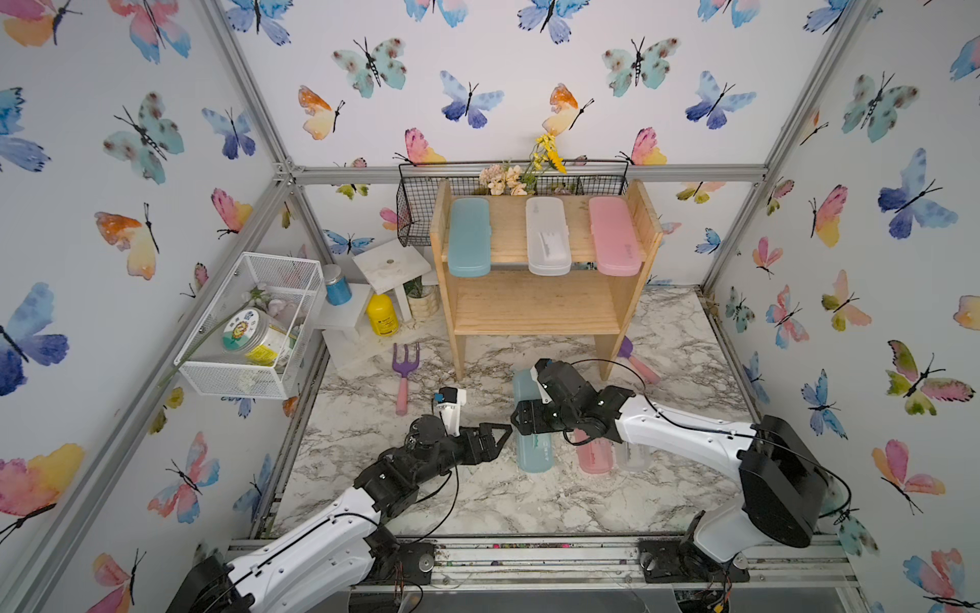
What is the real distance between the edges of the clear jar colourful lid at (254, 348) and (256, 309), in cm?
7.0
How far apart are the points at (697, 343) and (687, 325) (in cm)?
6.8
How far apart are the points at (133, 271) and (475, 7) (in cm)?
74.9
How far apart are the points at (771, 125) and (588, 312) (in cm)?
60.2
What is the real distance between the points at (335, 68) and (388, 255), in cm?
40.9
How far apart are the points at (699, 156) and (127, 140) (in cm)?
113.6
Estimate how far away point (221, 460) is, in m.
0.756
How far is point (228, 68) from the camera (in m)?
0.766
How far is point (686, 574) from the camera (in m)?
0.727
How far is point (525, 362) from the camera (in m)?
1.058
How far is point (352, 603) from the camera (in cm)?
72.4
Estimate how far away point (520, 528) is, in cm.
80.1
